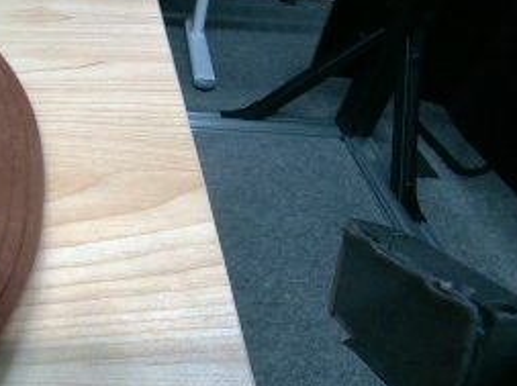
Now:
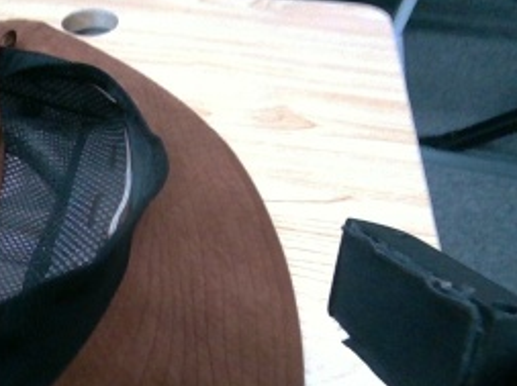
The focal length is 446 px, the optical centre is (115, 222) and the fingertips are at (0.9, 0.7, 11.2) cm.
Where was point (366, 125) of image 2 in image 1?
[118, 14]
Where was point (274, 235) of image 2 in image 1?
[21, 92]
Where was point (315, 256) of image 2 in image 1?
[65, 106]
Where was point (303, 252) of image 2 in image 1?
[53, 104]
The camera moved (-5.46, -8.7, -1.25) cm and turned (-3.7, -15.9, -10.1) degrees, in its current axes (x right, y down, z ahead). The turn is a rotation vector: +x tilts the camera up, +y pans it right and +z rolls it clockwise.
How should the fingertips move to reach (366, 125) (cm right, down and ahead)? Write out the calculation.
Match in image 1: (118, 14)
Lens distortion: small
Without the rotation = (118, 14) rotated by (3.7, 15.9, 10.1) degrees = (290, -19)
Disparity in y = -19 - 125 = -144 px
Pixels from centre = -19 - 222 = -241 px
Depth = (focal length × move down - pixels from centre × move ahead) / disparity = (446 × (-8.7) - (-241) × (-1.25)) / (-144) = (-3880.2 - 301.25) / (-144) = -4181.45 / (-144) = 29.0 cm
Right of the camera ≈ 16.5 cm
Down from the camera ≈ -6.3 cm
Offset = (right, down, depth) - fingertips = (16.5, -6.3, 29.0) - (0.9, 0.7, 11.2) = (15.6, -7.0, 17.8) cm
Is that point where the fingertips would close? no
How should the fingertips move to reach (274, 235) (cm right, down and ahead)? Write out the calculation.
Match in image 1: (21, 92)
Lens distortion: small
Without the rotation = (21, 92) rotated by (3.7, 15.9, 10.1) degrees = (172, 58)
Disparity in y = 58 - 235 = -177 px
Pixels from centre = 58 - 222 = -164 px
Depth = (focal length × move down - pixels from centre × move ahead) / disparity = (446 × (-8.7) - (-164) × (-1.25)) / (-177) = (-3880.2 - 205) / (-177) = -4085.2 / (-177) = 23.1 cm
Right of the camera = (x - centre x) × depth / focal length = (274 - 115) × 23.1 / 446 = 8.2 cm
Down from the camera = (y - centre y) × depth / focal length = (235 - 222) × 23.1 / 446 = 0.7 cm
Offset = (right, down, depth) - fingertips = (8.2, 0.7, 23.1) - (0.9, 0.7, 11.2) = (7.3, 0.0, 11.9) cm
Is that point where the fingertips would close? no
